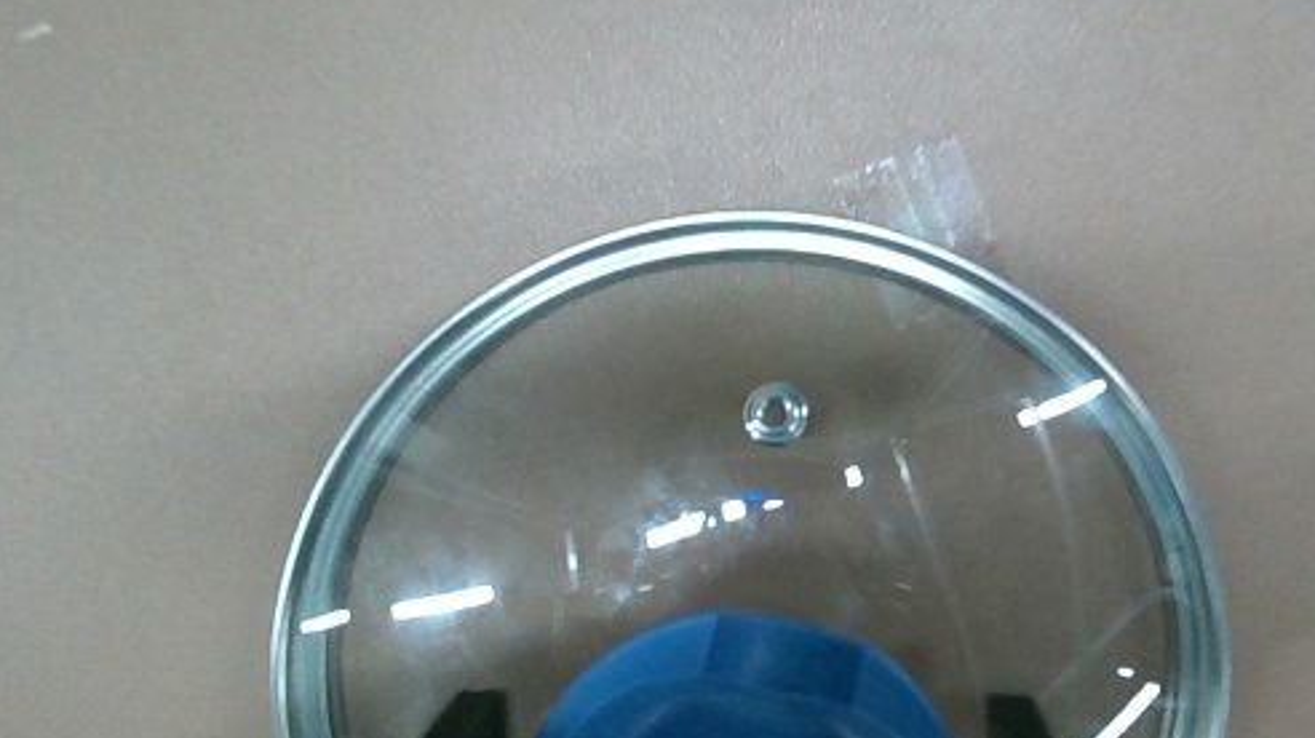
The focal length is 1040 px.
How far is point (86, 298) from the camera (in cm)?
17.9
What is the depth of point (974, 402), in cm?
18.6
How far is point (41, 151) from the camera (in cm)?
17.7
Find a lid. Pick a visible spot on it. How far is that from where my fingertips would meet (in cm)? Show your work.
Where the fingertips would meet: pixel (747, 732), depth ≈ 16.4 cm
Lid: pixel (813, 421), depth ≈ 18.5 cm
Ahead = object depth − fingertip depth = 18.5 − 16.4 = 2.1 cm
Right of the fingertips ≈ 1.0 cm
Down from the fingertips ≈ -4.8 cm
Total distance = √(ahead² + right² + down²) = √(2.1² + 1.0² + (-4.8)²) = 5.3 cm
